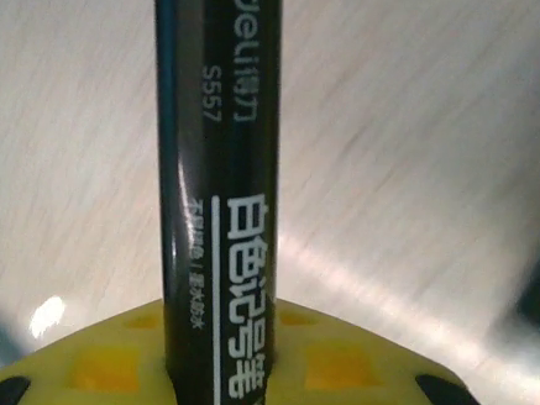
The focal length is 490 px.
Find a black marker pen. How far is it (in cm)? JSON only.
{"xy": [215, 126], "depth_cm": 5.4}
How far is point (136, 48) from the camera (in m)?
0.197
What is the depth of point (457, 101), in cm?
12.4
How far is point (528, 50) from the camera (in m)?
0.113
